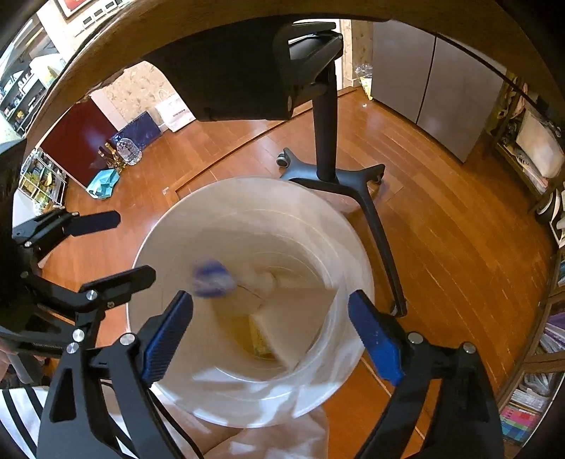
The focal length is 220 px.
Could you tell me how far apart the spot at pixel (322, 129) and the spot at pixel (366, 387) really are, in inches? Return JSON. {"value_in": 32.8}
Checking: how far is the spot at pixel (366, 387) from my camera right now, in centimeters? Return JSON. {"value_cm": 56.2}
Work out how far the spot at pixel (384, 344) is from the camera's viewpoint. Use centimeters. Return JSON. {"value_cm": 7.3}
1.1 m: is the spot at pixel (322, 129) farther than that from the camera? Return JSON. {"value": false}
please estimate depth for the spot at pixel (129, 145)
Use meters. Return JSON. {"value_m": 1.363}
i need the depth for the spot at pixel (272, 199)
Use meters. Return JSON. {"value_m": 0.242}
